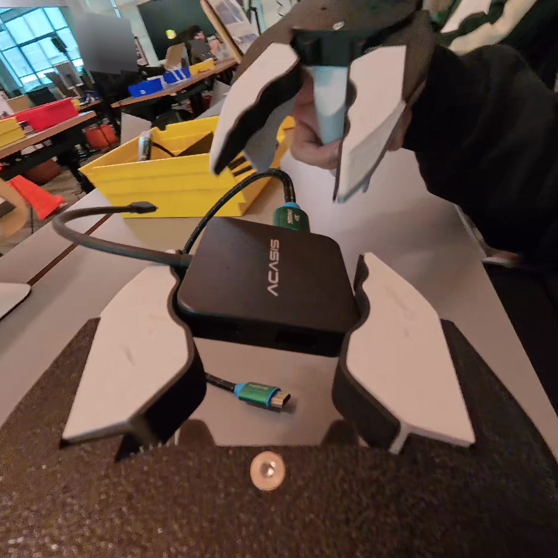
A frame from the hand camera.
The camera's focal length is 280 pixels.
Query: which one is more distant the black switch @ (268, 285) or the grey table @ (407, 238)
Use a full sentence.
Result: Between the grey table @ (407, 238) and the black switch @ (268, 285), the one that lies farther from the camera is the grey table.
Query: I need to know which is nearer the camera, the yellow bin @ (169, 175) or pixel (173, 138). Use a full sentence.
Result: From the camera's viewpoint, the closer of the yellow bin @ (169, 175) and pixel (173, 138) is the yellow bin @ (169, 175).
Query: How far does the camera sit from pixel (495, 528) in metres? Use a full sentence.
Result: Pixel (495, 528) has a depth from the camera of 0.047 meters.
